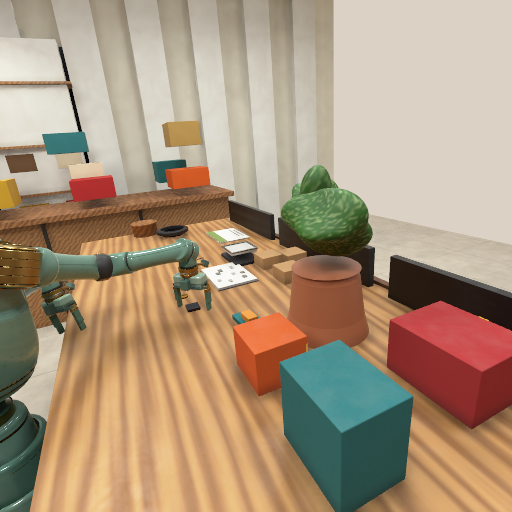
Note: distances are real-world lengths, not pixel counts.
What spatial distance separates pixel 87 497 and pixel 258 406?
357mm

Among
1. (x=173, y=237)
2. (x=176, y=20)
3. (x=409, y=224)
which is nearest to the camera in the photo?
(x=173, y=237)

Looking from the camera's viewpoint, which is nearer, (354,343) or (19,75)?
(354,343)

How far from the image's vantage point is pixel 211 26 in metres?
4.008

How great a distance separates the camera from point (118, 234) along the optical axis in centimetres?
305.1

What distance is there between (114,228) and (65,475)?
2.675 m

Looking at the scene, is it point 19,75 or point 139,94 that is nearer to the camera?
point 19,75

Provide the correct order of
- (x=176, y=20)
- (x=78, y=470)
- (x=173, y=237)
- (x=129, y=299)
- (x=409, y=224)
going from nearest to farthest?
1. (x=78, y=470)
2. (x=129, y=299)
3. (x=173, y=237)
4. (x=176, y=20)
5. (x=409, y=224)

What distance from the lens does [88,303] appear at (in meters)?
1.335

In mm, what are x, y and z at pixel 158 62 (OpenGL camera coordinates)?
(-1165, 2312, -3872)

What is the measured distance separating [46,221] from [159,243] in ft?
4.306

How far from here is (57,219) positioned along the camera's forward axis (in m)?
2.766

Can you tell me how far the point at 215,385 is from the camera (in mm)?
818

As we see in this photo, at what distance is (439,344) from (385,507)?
1.059 feet

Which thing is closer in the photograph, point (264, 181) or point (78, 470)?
point (78, 470)

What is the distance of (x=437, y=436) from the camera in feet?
2.078

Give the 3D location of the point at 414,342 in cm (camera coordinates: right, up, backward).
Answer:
(35.6, -19.4, -72.8)

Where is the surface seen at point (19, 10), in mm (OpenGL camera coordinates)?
(-2437, 2529, -3338)

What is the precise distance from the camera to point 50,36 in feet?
11.465

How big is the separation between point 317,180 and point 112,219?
8.518 ft

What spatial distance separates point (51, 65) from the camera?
10.925 feet

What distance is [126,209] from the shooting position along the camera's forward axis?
9.762 feet

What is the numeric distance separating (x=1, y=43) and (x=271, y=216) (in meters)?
3.350
